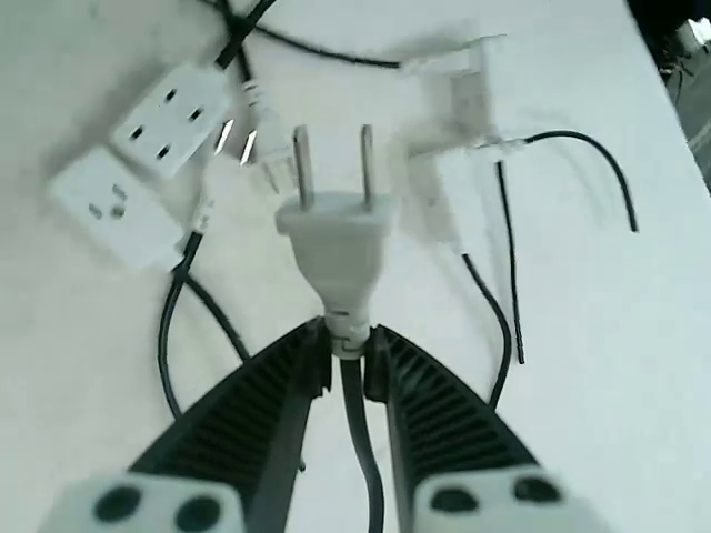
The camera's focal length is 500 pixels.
[INFO] the point at <533, 50>/the point at <226, 364> farther from lens: The point at <533, 50>
[INFO] depth of the point at <650, 118>: 0.356 metres
[INFO] the point at <41, 476> ↔ the point at <134, 292> distance: 0.086 metres
[INFO] viewer distance to the point at <89, 121>: 0.210 metres
[INFO] the point at <41, 476> vs the point at <638, 444> closest: The point at <41, 476>
[INFO] true distance the point at <650, 118> to the point at <89, 121>: 0.352 metres
[INFO] camera-to-point at <134, 292> distance: 0.222 metres
